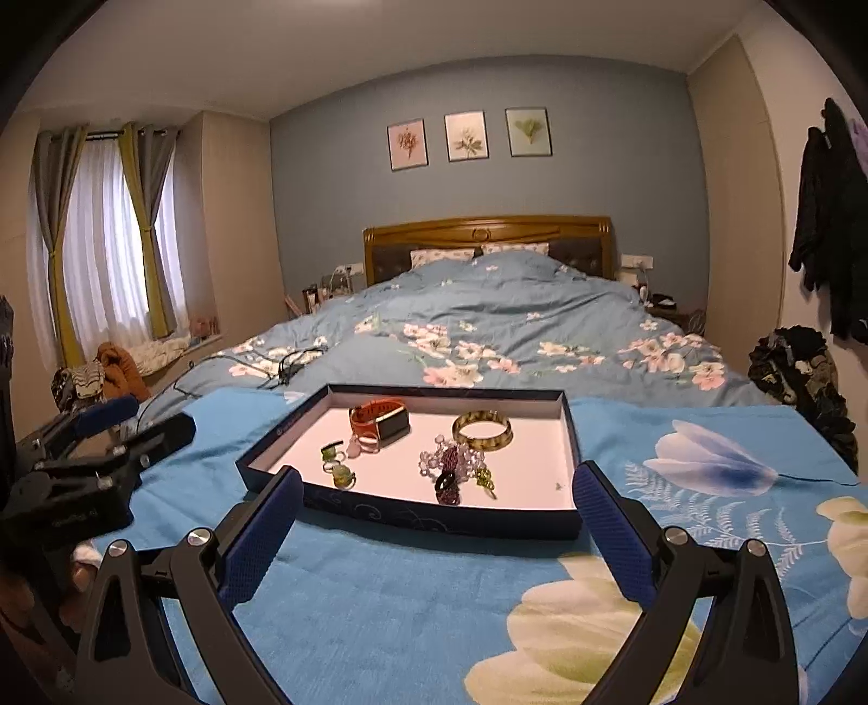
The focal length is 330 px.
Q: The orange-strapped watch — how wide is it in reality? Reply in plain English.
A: About 6.3 centimeters.
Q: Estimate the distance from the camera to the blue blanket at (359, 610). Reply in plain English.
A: 16.6 centimeters, roughly.
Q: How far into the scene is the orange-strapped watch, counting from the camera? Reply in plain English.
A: Close to 34.2 centimeters.
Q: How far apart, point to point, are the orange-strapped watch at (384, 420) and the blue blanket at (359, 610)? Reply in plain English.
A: Just about 20.3 centimeters.
